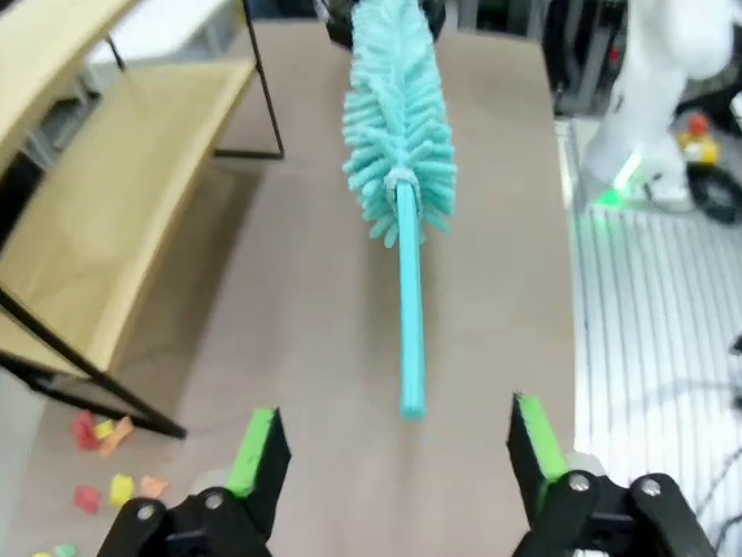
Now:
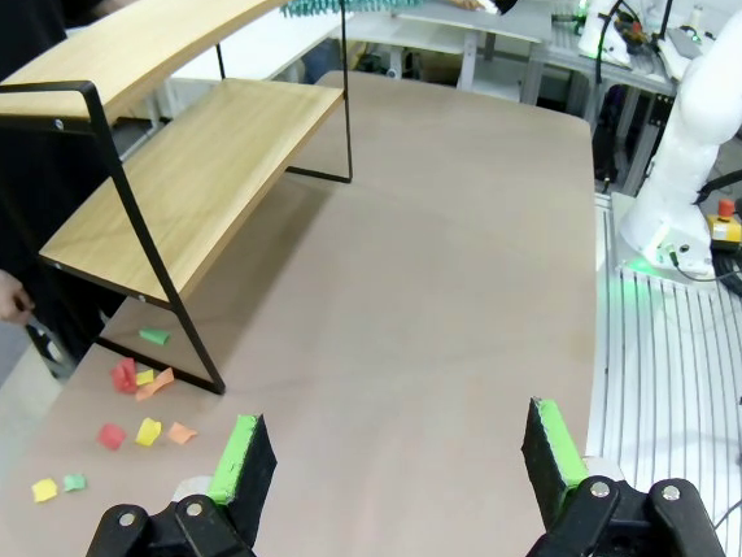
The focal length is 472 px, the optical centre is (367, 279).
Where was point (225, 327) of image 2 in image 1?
[173, 360]
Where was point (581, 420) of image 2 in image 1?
[567, 405]
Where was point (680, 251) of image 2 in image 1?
[652, 180]
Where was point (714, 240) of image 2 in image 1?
[687, 163]
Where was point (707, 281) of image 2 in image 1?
[683, 209]
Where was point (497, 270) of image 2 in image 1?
[458, 242]
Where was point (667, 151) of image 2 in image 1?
[632, 76]
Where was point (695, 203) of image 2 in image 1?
[667, 128]
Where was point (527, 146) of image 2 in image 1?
[474, 83]
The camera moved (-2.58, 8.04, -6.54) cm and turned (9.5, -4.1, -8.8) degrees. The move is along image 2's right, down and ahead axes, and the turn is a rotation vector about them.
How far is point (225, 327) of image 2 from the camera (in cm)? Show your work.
In image 1: (173, 360)
Lens distortion: too large to triangulate
Depth ≈ 55.5 cm
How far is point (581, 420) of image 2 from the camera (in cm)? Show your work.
In image 1: (567, 405)
Lens distortion: too large to triangulate
Depth ≈ 47.1 cm
